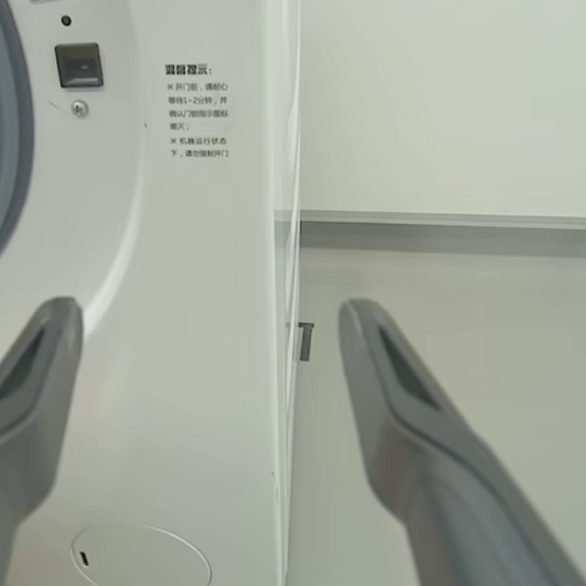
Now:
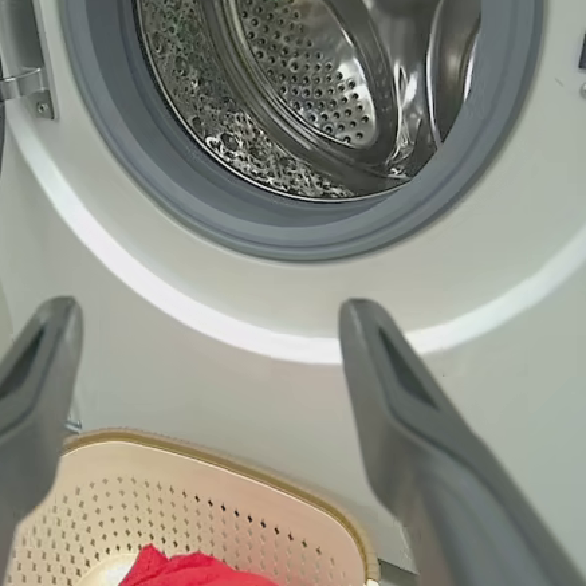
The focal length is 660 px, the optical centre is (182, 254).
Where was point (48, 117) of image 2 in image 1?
out of view
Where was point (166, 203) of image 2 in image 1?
out of view
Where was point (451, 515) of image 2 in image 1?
on the gripper
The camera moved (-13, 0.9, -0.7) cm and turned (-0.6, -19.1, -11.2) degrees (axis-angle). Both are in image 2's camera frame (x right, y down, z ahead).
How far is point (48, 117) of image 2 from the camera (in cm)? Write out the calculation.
Same point in image 1: out of view, so can't triangulate
Estimated depth ~ 52.9 cm
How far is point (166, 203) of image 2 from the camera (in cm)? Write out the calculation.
Same point in image 1: out of view, so can't triangulate
Estimated depth ~ 50.8 cm
